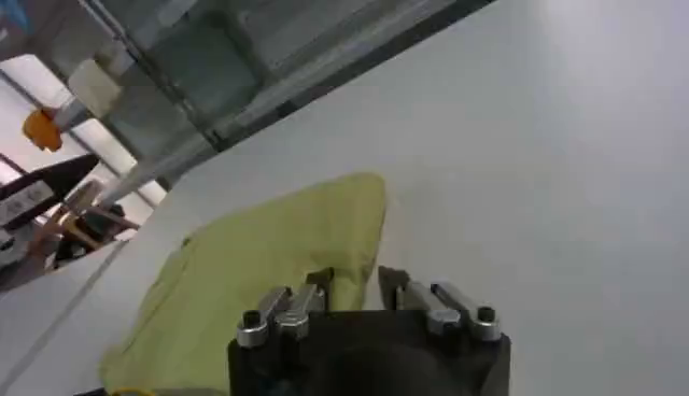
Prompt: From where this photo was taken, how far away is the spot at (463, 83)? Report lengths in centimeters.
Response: roughly 35.4 cm

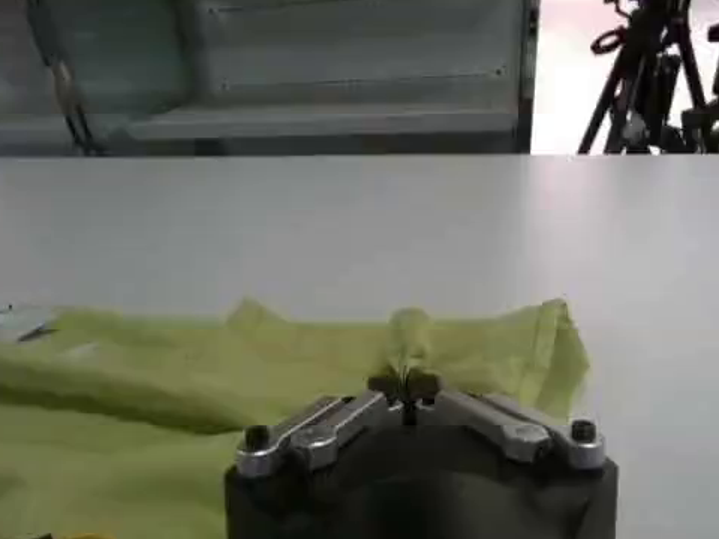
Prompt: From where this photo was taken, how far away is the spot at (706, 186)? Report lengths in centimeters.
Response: roughly 40.4 cm

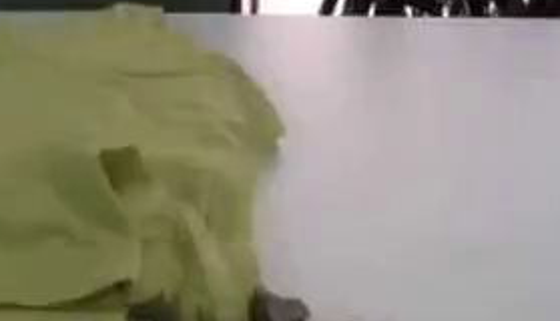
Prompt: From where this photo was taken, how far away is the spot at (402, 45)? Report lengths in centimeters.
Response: roughly 48.0 cm

